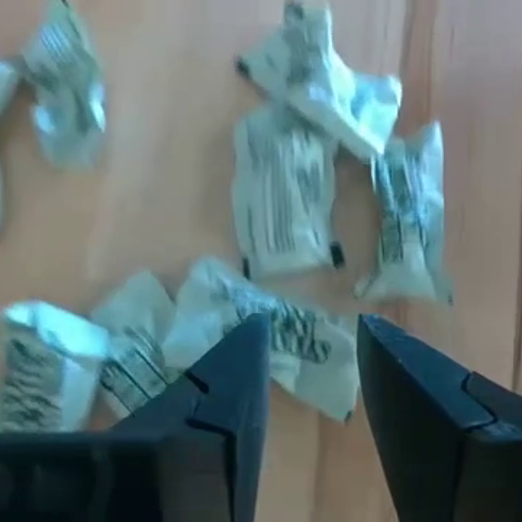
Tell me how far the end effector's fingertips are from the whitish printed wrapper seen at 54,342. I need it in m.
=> 0.068 meters
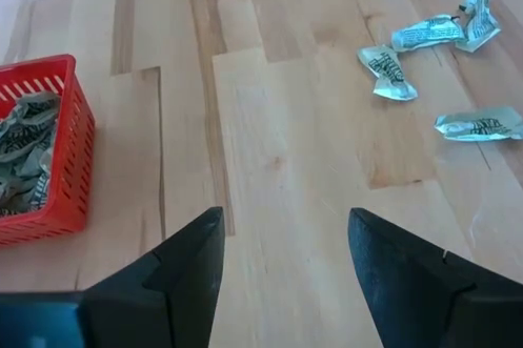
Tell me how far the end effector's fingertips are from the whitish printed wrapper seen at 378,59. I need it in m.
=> 0.194 meters
